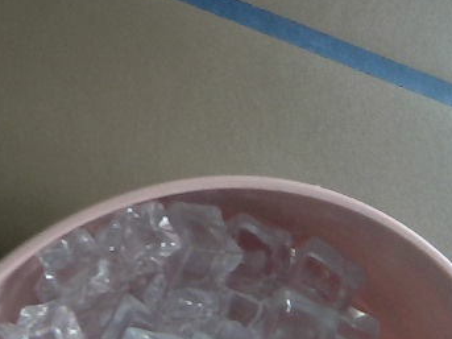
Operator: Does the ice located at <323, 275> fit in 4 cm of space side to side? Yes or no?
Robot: Yes.
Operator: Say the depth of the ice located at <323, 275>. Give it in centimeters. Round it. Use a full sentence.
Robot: The ice located at <323, 275> is at a depth of 22 cm.
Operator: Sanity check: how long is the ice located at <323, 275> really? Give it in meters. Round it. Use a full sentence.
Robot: A ruler laid along the ice located at <323, 275> would read about 0.03 m.
